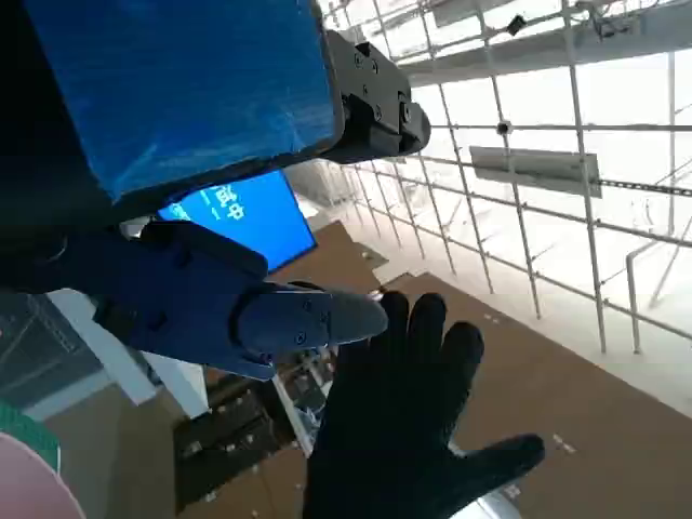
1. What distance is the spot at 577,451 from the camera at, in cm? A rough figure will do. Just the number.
179
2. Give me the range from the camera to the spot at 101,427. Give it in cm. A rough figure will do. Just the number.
205
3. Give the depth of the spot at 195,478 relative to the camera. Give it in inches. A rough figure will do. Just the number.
98
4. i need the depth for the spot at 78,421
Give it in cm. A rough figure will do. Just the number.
189
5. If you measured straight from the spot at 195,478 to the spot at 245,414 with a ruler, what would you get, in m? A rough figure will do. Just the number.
0.51
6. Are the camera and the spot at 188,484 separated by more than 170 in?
no
